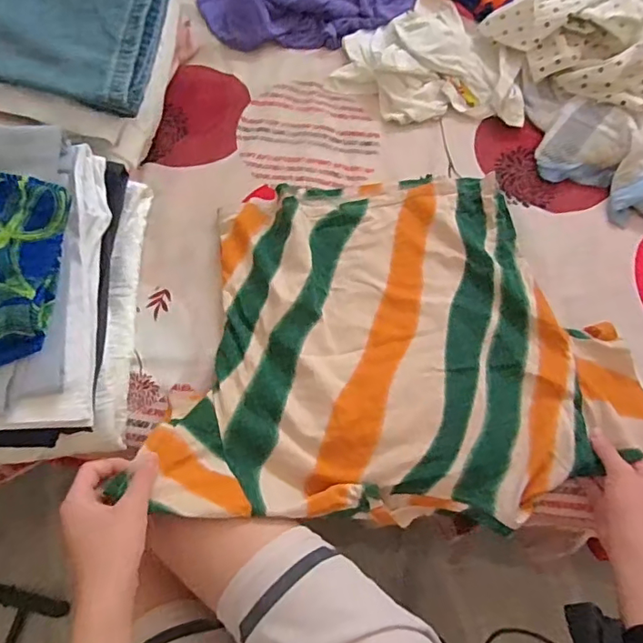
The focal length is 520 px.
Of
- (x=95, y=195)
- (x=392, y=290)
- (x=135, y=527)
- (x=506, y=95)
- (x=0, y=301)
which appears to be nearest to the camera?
(x=135, y=527)

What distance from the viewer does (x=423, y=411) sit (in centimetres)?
63.2

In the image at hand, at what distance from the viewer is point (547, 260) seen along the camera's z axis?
2.401 ft

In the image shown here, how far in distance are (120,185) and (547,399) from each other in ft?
1.939

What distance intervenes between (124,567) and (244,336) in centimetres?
28.9

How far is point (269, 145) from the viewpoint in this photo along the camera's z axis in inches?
31.94

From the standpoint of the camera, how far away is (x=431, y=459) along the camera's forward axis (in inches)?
24.34

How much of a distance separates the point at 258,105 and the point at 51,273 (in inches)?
17.99

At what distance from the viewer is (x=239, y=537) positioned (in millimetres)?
526

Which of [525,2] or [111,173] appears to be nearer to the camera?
[111,173]

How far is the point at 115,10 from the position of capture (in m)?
0.667

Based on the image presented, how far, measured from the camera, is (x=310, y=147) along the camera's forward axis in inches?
32.18

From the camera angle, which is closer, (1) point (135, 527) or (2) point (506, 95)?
(1) point (135, 527)

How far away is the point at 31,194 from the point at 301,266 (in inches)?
12.53

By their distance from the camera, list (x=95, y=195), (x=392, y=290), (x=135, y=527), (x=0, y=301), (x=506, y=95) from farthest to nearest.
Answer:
1. (x=506, y=95)
2. (x=392, y=290)
3. (x=95, y=195)
4. (x=0, y=301)
5. (x=135, y=527)

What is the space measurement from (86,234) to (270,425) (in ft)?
0.996

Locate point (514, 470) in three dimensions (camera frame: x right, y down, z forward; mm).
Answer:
(225, 174, 609)

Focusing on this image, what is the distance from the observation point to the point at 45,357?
531mm

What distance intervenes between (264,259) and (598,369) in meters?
0.452

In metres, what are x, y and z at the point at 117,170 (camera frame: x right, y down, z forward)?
(-0.256, -0.190, 0.660)

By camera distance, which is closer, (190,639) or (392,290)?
(190,639)

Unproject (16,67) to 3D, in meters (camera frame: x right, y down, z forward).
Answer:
(-0.369, -0.308, 0.636)

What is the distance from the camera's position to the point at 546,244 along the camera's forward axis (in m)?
0.745
